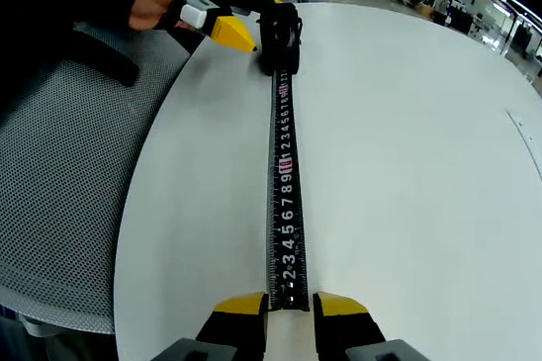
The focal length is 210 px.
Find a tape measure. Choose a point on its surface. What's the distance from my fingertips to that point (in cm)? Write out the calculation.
Where the fingertips would meet: pixel (291, 291), depth: about 12.5 cm
Tape measure: pixel (287, 239), depth: about 13.1 cm
Forward = object depth - fingertip depth = 13.1 - 12.5 = 0.6 cm
Right of the fingertips: about -0.3 cm
Down from the fingertips: about -3.4 cm
Distance = sqrt(forward^2 + right^2 + down^2) = sqrt(0.6^2 + (-0.3)^2 + (-3.4)^2) = 3.5 cm
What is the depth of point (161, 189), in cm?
17.4
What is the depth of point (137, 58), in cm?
20.3
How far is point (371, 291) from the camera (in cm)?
12.6
